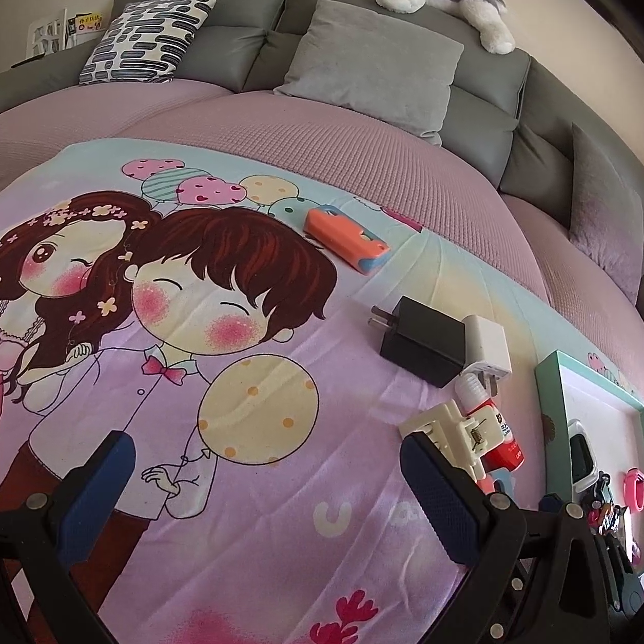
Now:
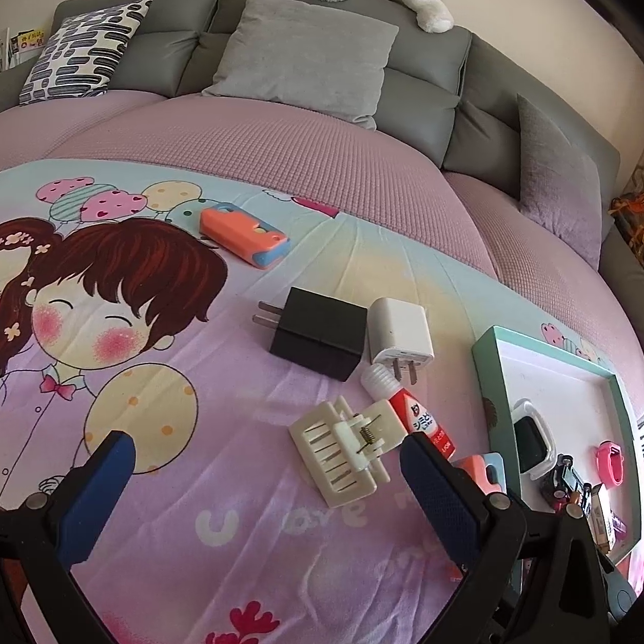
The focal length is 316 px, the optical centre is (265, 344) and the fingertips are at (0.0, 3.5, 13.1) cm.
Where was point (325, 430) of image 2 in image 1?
[429, 430]
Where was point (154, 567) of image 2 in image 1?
[270, 559]
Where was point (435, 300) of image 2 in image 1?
[508, 322]
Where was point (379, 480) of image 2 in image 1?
[478, 477]
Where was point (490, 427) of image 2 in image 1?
[548, 440]
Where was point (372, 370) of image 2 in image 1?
[465, 379]
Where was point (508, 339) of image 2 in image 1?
[565, 364]
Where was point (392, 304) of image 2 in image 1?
[481, 322]
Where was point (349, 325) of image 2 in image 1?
[453, 337]
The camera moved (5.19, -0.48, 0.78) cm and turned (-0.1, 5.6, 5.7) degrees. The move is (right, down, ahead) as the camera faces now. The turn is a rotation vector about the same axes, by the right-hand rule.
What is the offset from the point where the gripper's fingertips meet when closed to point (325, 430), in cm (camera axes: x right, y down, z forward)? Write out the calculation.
Match in image 1: (429, 430)
Lens distortion: too large to triangulate
Depth by eye ≈ 14.7 cm
Right of the camera = (x − centre x) × depth / focal length = (325 − 265) × 14.7 / 316 = 2.8 cm
Down from the camera = (y − centre y) × depth / focal length = (430 − 344) × 14.7 / 316 = 4.0 cm
From the fingertips = (right, down, depth) − fingertips = (2.8, 4.0, 14.7) − (0.0, 3.5, 13.1) = (2.8, 0.5, 1.6) cm
If I closed now, would that point be between the fingertips? maybe
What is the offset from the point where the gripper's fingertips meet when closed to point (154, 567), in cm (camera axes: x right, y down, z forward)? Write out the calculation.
Match in image 1: (270, 559)
Lens distortion: too large to triangulate
Depth by eye ≈ 11.4 cm
Right of the camera ≈ -5.2 cm
Down from the camera ≈ 10.4 cm
From the fingertips = (right, down, depth) − fingertips = (-5.2, 10.4, 11.4) − (0.0, 3.5, 13.1) = (-5.2, 6.9, -1.7) cm
If I closed now, would that point be between the fingertips? no
